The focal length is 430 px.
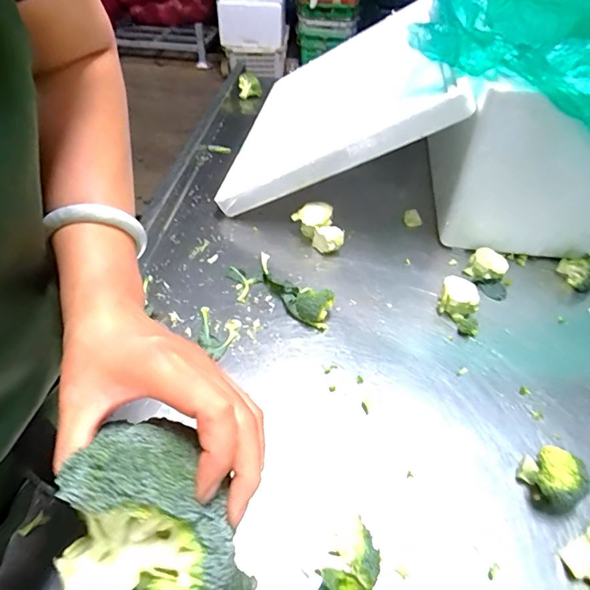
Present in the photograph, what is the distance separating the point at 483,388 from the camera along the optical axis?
525mm

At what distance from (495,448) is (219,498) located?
363mm

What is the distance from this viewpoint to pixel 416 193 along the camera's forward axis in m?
0.926

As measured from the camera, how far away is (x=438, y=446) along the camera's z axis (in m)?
0.470

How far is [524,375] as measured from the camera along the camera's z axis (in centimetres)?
52.9

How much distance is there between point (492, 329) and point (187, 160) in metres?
0.614

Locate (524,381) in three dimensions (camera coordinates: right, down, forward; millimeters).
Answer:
(278, 105, 524)

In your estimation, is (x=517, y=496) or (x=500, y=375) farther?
(x=500, y=375)

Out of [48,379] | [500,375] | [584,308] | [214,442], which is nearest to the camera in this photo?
[214,442]

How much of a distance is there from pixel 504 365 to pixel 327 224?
319 mm

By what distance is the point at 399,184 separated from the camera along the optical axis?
96.3 cm

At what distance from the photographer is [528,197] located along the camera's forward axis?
66.6 centimetres

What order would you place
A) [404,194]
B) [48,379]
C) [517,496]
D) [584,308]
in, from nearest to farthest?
[48,379] → [517,496] → [584,308] → [404,194]

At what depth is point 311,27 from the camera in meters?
2.540

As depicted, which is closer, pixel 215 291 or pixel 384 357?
pixel 384 357

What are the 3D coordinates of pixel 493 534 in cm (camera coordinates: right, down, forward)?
(18.8, 22.6, 41.0)

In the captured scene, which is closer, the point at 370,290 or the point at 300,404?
the point at 300,404

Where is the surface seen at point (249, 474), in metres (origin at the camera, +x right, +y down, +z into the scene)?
(-0.024, 0.094, 0.226)

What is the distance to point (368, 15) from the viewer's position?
2342 millimetres

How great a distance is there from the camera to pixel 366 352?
1.818 feet

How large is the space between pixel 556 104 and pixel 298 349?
424 millimetres

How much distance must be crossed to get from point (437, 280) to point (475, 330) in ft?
0.333

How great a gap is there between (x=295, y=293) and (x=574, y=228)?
0.446 m
